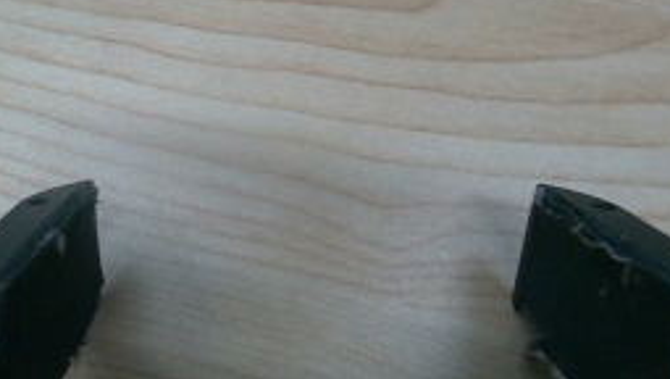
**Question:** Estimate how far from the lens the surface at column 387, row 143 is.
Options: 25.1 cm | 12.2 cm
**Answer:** 12.2 cm

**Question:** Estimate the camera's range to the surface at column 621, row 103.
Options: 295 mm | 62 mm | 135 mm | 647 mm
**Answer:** 135 mm

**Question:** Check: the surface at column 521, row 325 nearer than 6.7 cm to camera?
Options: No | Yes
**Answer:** No

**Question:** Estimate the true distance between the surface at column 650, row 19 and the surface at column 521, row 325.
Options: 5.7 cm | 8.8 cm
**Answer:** 8.8 cm

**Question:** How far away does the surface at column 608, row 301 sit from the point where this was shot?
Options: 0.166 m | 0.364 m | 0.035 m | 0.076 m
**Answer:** 0.076 m

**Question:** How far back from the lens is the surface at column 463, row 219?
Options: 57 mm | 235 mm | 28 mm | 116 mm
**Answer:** 116 mm

